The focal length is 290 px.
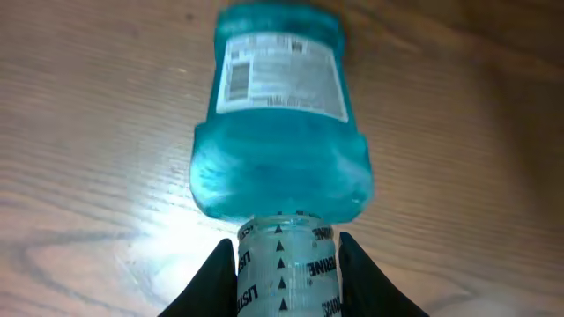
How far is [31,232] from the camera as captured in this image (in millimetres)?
218

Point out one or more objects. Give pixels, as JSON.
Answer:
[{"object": "teal mouthwash bottle", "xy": [281, 132]}, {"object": "white barcode label", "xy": [278, 79]}]

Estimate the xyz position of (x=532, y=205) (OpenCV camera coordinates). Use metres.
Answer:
(0.206, 0.039, 0.230)

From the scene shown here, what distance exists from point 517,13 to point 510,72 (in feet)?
0.132

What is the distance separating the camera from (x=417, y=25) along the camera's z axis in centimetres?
20.0

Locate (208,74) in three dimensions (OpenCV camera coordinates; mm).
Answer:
(-50, -58, 200)

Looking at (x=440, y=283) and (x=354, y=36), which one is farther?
(x=440, y=283)

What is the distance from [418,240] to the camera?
0.761ft

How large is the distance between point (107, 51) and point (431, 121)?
0.237 m

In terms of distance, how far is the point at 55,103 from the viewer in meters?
0.200

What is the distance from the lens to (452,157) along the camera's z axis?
21.9cm

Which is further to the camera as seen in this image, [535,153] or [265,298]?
[535,153]

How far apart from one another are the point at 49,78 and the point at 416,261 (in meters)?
0.310

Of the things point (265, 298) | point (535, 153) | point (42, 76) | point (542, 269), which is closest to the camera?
point (265, 298)

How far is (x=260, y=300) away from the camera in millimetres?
76

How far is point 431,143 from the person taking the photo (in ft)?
0.711

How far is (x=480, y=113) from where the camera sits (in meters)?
0.214

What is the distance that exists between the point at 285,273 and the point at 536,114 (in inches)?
9.70
